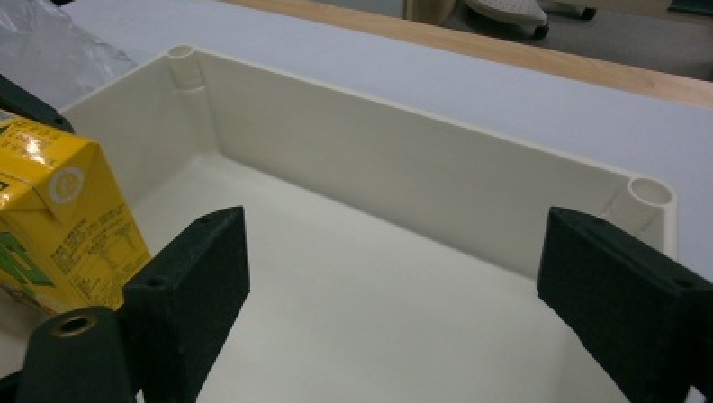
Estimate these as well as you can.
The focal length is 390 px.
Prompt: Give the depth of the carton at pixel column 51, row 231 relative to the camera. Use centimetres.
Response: 14.3 cm

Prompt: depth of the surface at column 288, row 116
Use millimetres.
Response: 249 mm

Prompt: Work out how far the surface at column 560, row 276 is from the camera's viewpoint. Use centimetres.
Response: 8.9 cm

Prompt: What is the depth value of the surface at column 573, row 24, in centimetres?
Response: 179.8 cm

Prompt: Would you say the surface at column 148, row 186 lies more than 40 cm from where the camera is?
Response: no

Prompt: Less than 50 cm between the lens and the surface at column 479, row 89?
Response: yes

